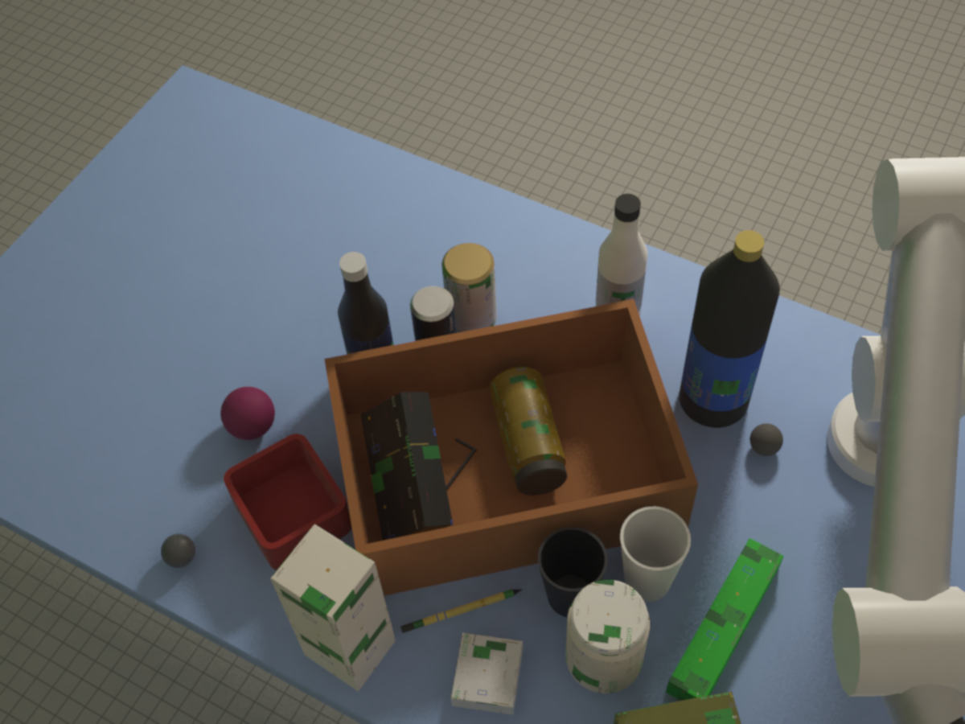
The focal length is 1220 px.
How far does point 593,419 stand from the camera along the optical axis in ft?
5.00

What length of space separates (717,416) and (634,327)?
15.5 centimetres

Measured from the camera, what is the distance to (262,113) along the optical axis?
1.85m

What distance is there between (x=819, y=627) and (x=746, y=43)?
1936mm

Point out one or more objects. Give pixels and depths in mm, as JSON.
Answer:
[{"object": "jar", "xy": [528, 430], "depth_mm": 1442}, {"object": "bottle", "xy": [728, 334], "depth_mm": 1348}]

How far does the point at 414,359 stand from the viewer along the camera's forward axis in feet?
4.82

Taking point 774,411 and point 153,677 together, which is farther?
point 153,677

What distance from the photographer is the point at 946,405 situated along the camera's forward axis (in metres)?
1.16

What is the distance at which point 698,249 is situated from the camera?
102.82 inches

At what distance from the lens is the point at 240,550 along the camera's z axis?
1446 mm

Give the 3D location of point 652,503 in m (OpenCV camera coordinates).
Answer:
(0.189, 0.158, 1.354)

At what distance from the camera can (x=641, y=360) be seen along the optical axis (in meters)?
1.46

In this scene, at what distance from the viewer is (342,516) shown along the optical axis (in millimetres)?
1414

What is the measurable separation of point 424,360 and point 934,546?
0.63 metres

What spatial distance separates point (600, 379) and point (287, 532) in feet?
1.43

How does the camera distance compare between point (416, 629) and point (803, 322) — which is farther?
point (803, 322)

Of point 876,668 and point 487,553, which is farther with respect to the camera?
point 487,553

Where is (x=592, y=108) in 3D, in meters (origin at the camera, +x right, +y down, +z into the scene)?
(0.257, -0.594, 2.856)
